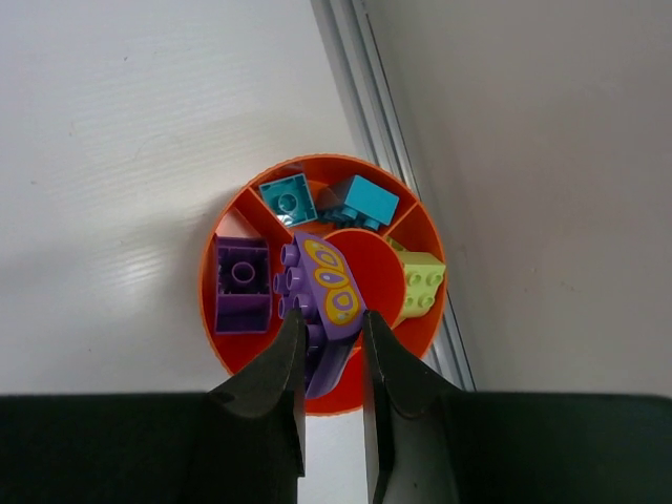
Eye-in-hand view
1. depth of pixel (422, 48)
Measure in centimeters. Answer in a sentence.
That's 33.6 centimetres.
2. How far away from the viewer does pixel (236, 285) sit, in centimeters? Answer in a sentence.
Its depth is about 24.2 centimetres.
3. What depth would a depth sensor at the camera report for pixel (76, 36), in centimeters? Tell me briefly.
26.4 centimetres, roughly.
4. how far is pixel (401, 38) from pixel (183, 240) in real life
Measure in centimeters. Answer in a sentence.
That's roughly 24.9 centimetres.
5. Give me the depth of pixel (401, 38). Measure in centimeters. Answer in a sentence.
The depth is 35.4 centimetres.
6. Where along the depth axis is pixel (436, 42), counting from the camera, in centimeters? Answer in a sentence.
It's 32.0 centimetres away.
